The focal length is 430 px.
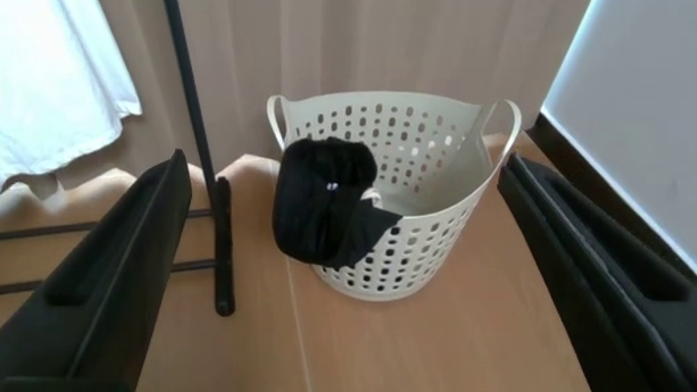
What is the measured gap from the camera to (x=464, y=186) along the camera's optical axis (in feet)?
2.953

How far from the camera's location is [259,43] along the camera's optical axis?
3.134 feet

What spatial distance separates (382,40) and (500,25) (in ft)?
1.022

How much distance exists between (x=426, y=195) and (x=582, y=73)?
564 mm

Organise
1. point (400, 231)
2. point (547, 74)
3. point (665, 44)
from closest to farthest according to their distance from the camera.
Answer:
point (400, 231) < point (665, 44) < point (547, 74)

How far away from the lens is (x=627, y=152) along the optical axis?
109.5 cm

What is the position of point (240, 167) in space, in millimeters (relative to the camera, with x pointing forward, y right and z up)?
(1221, -315, 85)

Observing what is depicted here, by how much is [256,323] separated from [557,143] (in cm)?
98.8

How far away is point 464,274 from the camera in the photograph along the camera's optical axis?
1005 millimetres

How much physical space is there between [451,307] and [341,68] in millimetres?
612

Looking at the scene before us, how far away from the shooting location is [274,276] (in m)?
0.969

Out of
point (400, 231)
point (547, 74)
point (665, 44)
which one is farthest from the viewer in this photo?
point (547, 74)

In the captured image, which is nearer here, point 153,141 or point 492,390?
point 492,390

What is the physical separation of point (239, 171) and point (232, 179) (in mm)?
40

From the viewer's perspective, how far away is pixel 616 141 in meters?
1.119

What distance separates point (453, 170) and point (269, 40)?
0.502 meters

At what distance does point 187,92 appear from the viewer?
28.15 inches

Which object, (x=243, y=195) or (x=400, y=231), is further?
(x=243, y=195)

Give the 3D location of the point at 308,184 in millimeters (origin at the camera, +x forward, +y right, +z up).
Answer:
(675, -66, 19)

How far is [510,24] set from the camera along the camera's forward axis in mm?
1104

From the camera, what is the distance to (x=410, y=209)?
3.601 ft

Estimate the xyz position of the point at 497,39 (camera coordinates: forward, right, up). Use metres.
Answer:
(1.124, 0.378, 0.404)
